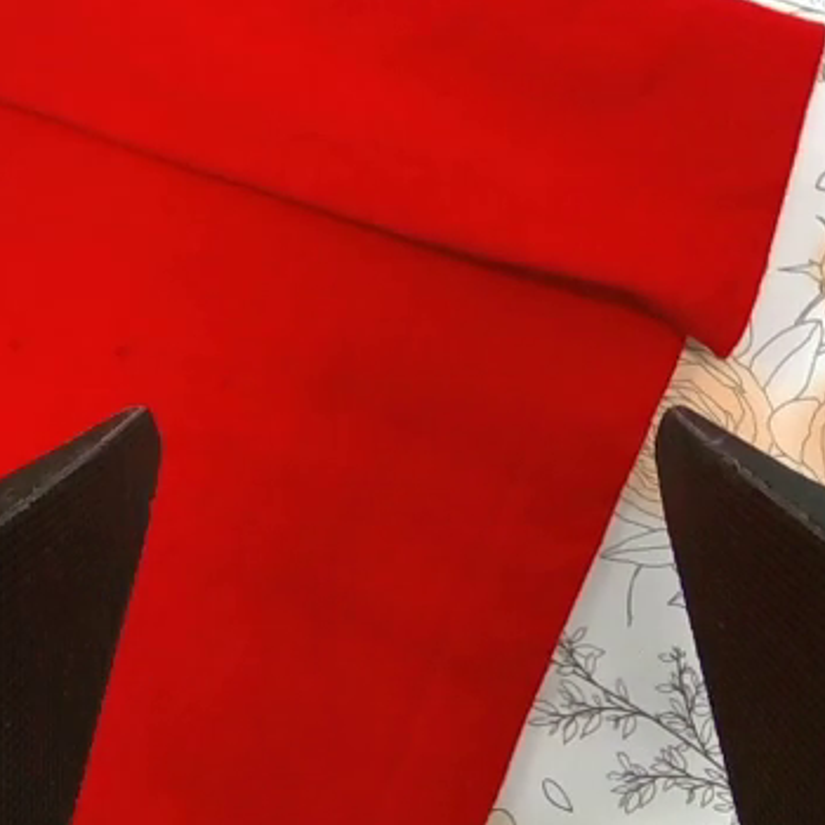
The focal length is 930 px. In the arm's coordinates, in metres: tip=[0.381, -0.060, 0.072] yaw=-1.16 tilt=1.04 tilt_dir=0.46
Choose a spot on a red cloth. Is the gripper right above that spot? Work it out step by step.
Red cloth: at (69, 109)
Going straight down, the gripper lands at: (430, 439)
Offset right in the image ≈ -0.087 m
Offset up in the image ≈ 0.078 m
Image right, in the arm's axes = (cos(yaw), sin(yaw)) = (cos(-1.16), sin(-1.16)) = (0.399, -0.917)
Image up, in the arm's axes = (-sin(yaw), cos(yaw)) = (0.917, 0.399)
Move = offset right × image right + offset up × image up = -0.087 × (0.399, -0.917) + 0.078 × (0.917, 0.399) = (0.037, 0.111) m
Goal = tip + move = (0.381, -0.060) + (0.037, 0.111) = (0.418, 0.051) m
Distance to move = √(0.037² + 0.111²) = 0.117 m
Lined up (within 0.02 m)? 0.117 ≥ 0.02, so no
